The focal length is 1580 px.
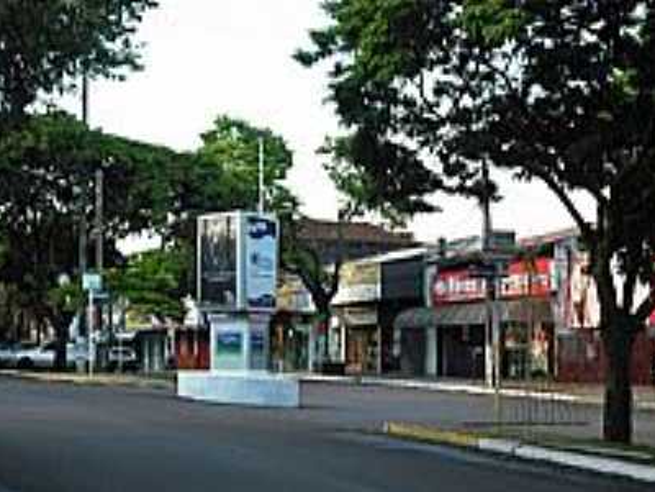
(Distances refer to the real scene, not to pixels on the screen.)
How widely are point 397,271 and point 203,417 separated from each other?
40.2 m

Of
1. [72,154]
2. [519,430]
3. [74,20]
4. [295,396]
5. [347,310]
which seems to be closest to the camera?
[74,20]

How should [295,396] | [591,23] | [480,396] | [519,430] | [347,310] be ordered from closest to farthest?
[591,23]
[519,430]
[295,396]
[480,396]
[347,310]

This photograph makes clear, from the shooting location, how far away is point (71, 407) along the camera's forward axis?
3633 cm

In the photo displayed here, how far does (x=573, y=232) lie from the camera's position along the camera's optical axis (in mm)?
58816

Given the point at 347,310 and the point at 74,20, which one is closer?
the point at 74,20

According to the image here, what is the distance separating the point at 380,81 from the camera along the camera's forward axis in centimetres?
2333

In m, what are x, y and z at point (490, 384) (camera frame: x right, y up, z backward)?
(5.75, -4.88, -55.59)

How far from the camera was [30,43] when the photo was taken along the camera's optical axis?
49.6ft

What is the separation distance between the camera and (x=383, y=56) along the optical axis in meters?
23.1

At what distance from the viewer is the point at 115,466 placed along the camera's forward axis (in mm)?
20238

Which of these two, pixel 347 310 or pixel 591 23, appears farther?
pixel 347 310

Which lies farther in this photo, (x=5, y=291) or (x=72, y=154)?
(x=5, y=291)

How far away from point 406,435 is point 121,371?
4609 cm

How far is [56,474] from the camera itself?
1901cm

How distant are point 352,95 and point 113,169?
43.2 meters

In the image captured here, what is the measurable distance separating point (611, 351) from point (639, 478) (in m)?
6.17

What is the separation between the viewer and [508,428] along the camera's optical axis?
96.5 feet

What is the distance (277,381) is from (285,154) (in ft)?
103

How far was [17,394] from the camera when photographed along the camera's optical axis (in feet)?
144

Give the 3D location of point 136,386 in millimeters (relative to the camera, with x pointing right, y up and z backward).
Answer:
(-6489, -4763, -53842)

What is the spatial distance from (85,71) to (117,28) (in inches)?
32.7

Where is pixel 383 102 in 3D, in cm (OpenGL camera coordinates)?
(89, 226, -2488)
